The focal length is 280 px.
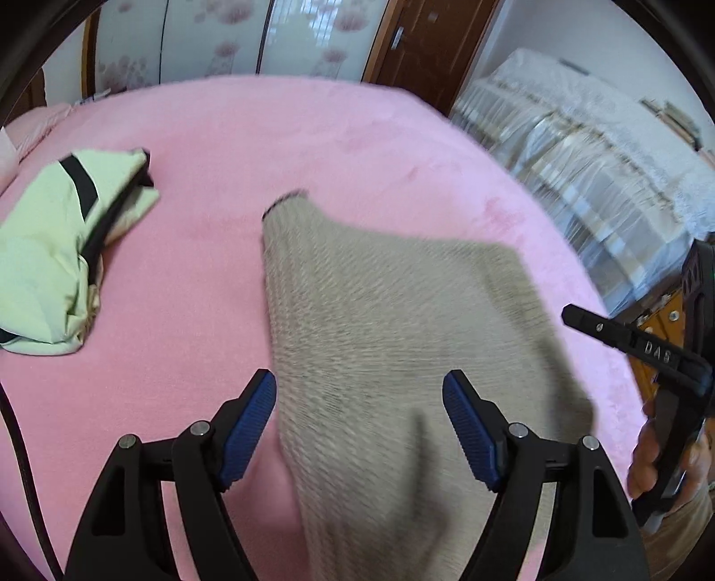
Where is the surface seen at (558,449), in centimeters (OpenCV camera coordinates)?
(6.3, 4.6, 6.1)

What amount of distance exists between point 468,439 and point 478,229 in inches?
15.06

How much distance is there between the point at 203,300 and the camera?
0.209 m

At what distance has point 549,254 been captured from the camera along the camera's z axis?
419 mm

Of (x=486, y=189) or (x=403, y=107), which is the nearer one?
(x=486, y=189)

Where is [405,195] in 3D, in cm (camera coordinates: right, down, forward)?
(7.4, -16.5, 39.6)

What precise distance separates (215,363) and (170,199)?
252 millimetres

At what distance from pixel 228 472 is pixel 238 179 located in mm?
375

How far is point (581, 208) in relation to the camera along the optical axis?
76.7 centimetres

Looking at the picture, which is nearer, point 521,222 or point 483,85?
point 521,222

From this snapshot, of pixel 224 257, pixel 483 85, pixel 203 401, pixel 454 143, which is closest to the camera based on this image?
pixel 203 401

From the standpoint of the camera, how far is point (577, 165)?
0.743 metres

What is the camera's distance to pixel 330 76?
54.62 inches

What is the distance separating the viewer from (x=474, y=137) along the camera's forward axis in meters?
1.309

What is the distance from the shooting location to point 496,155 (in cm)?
113.0

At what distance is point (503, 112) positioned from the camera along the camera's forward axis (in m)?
1.060

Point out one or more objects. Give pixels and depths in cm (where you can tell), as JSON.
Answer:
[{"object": "pink bed", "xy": [290, 143], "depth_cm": 43.4}, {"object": "covered sofa", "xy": [603, 169]}, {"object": "beige knit sweater", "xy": [393, 322]}]

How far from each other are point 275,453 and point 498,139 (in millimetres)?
1552
